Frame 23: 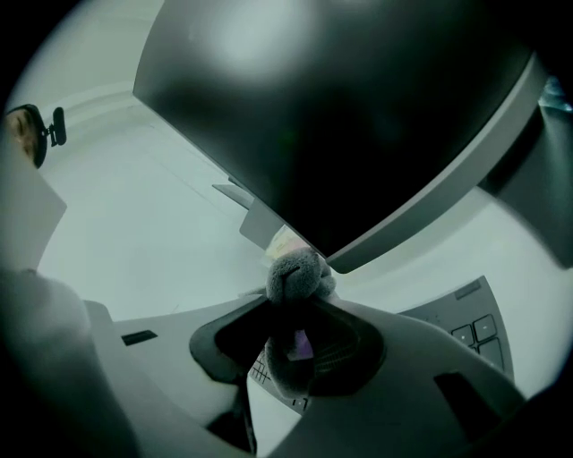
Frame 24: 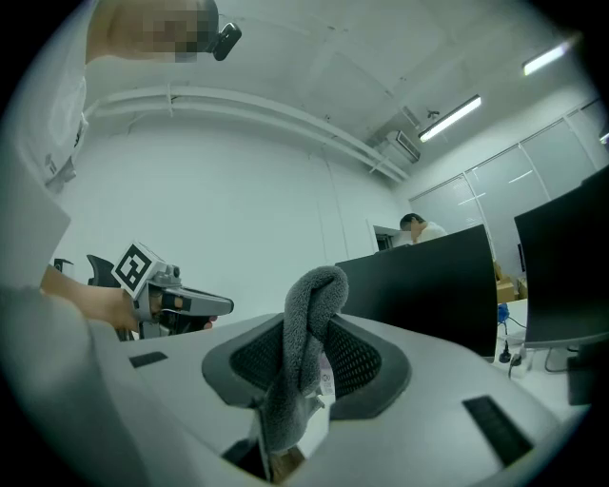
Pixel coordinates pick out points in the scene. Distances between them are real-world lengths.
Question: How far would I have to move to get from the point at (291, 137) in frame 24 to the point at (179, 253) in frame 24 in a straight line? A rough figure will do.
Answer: 196 cm

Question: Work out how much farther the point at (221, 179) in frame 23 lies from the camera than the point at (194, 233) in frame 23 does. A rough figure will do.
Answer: 34 cm

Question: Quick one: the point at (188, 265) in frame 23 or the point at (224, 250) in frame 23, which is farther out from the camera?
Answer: The point at (224, 250) in frame 23

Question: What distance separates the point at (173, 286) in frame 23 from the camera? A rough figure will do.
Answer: 48 cm

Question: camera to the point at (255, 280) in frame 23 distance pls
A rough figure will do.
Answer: 72 cm

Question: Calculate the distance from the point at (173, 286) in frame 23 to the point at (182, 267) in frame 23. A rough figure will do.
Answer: 10 cm

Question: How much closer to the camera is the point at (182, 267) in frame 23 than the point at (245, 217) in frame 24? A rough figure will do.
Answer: 65 cm

